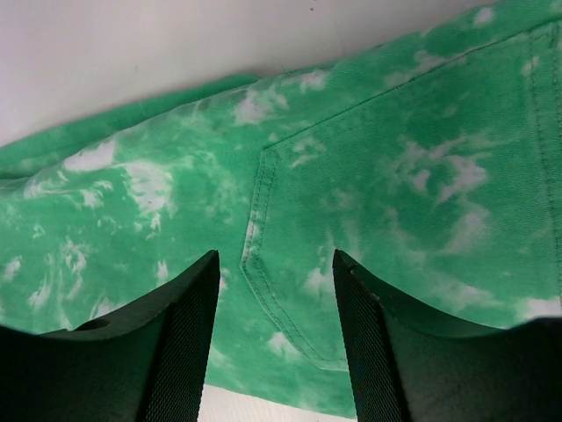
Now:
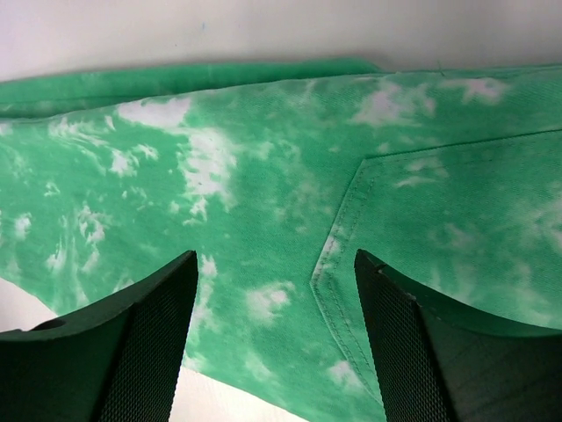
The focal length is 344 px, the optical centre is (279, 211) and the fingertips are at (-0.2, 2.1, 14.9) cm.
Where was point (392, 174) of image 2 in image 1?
[286, 157]
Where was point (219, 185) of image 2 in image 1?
[165, 198]
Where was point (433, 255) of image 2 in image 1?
[326, 218]
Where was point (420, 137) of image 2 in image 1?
[293, 123]
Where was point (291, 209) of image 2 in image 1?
[218, 205]
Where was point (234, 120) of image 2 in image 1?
[151, 149]
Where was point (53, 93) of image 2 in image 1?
[30, 151]
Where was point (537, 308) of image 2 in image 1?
[412, 246]
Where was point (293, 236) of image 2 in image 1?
[223, 228]
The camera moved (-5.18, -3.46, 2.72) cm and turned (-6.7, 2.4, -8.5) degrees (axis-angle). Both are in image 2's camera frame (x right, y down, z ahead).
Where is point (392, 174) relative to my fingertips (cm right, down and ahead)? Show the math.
In image 1: (286, 157)
Lens distortion: small
Without the rotation = (286, 157) rotated by (6.7, -2.4, 8.5) degrees = (283, 116)
Shift in x = 283 - 392 = -109 px
Pixels from centre = 283 - 279 = 4 px
Depth = (focal length · move right - pixels from centre · move ahead) / shift = (344 · (-5.18) - 4 · 2.72) / (-109) = (-1781.92 - 10.88) / (-109) = -1792.8 / (-109) = 16.4 cm
Right of the camera = (x - centre x) · depth / focal length = (392 - 279) · 16.4 / 344 = 5.4 cm
Down from the camera = (y - centre y) · depth / focal length = (174 - 211) · 16.4 / 344 = -1.8 cm
Offset = (right, down, depth) - fingertips = (5.4, -1.8, 16.4) - (-0.2, 2.1, 14.9) = (5.6, -3.9, 1.5) cm
Is that point where the fingertips would close? no
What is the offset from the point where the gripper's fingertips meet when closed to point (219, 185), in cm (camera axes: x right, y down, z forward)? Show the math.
In image 1: (165, 198)
Lens distortion: small
Without the rotation = (165, 198) rotated by (6.7, -2.4, 8.5) degrees = (153, 139)
Shift in x = 153 - 219 = -66 px
Pixels from centre = 153 - 279 = -126 px
Depth = (focal length · move right - pixels from centre · move ahead) / shift = (344 · (-5.18) - (-126) · 2.72) / (-66) = (-1781.92 - (-342.72)) / (-66) = -1439.2 / (-66) = 21.8 cm
Right of the camera = (x - centre x) · depth / focal length = (219 - 279) · 21.8 / 344 = -3.8 cm
Down from the camera = (y - centre y) · depth / focal length = (185 - 211) · 21.8 / 344 = -1.6 cm
Offset = (right, down, depth) - fingertips = (-3.8, -1.6, 21.8) - (-0.2, 2.1, 14.9) = (-3.6, -3.7, 6.9) cm
Is that point where the fingertips would close? no
